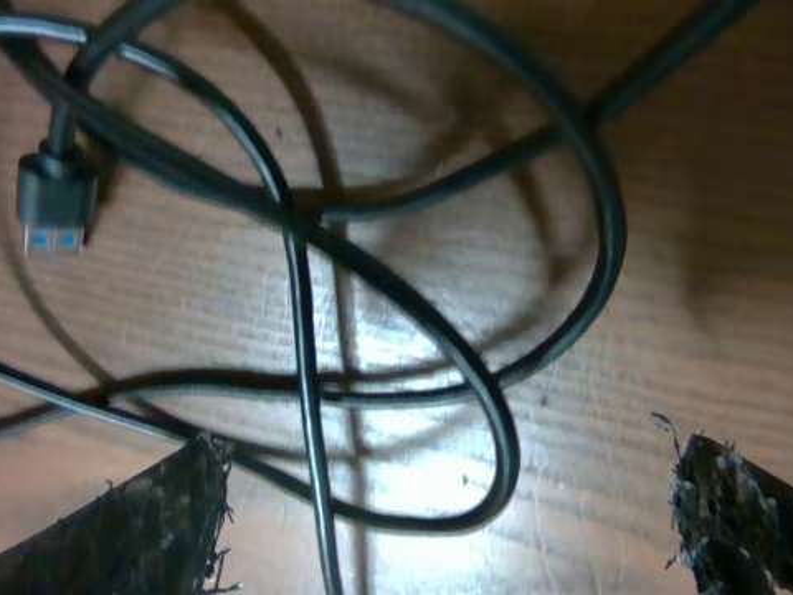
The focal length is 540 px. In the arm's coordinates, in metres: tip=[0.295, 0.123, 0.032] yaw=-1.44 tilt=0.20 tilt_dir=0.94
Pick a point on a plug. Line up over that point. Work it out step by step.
Plug: at (55, 176)
Where the gripper would land: (462, 382)
Error right in the picture ≈ -0.092 m
Error up in the picture ≈ 0.051 m
Picture right, in the arm's axes = (cos(yaw), sin(yaw)) = (cos(-1.44), sin(-1.44)) = (0.130, -0.991)
Picture up, in the arm's axes = (-sin(yaw), cos(yaw)) = (0.991, 0.130)
Move = error right × picture right + error up × picture up = -0.092 × (0.130, -0.991) + 0.051 × (0.991, 0.130) = (0.039, 0.098) m
New position = tip + move = (0.295, 0.123) + (0.039, 0.098) = (0.334, 0.221) m
Length of the move = √(0.039² + 0.098²) = 0.105 m
Lined up already (within 0.02 m)? 0.105 ≥ 0.02, so no
